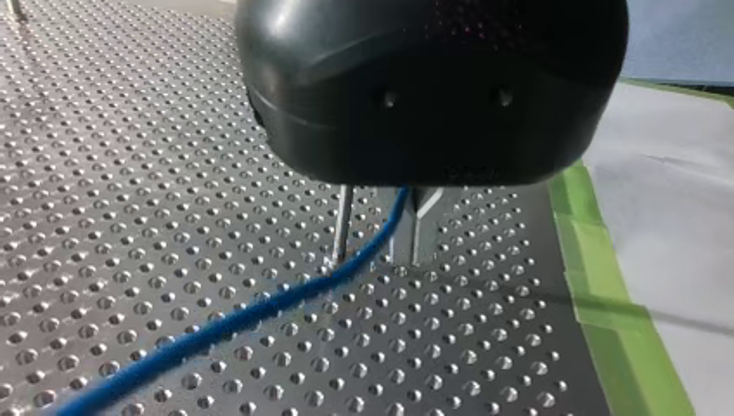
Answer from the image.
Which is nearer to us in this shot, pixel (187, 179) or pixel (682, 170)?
pixel (187, 179)

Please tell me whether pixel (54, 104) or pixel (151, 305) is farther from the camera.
pixel (54, 104)

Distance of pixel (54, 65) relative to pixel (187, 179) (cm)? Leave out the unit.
22.4

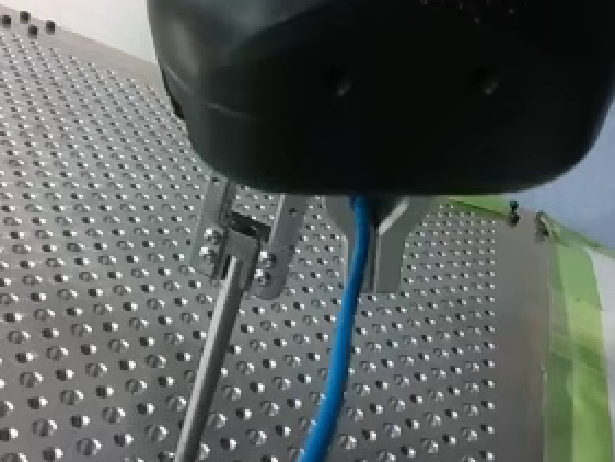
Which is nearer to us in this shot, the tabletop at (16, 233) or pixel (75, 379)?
pixel (75, 379)

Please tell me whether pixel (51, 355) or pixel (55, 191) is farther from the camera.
pixel (55, 191)

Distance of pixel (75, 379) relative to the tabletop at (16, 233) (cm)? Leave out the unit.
12.1

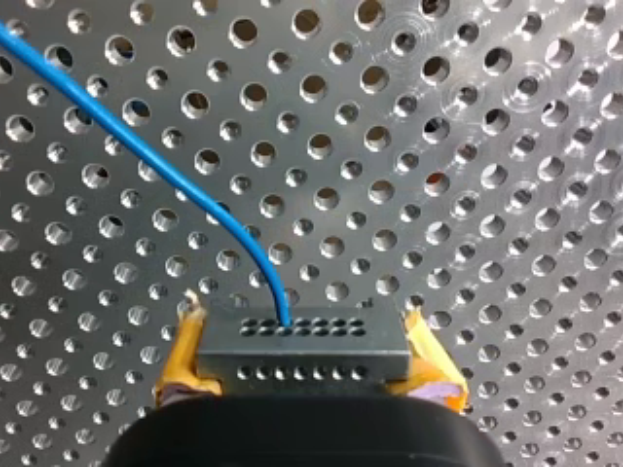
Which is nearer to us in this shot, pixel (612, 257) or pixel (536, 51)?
pixel (536, 51)

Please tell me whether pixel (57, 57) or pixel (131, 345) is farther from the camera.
pixel (131, 345)

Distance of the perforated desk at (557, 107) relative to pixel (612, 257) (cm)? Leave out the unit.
6.5

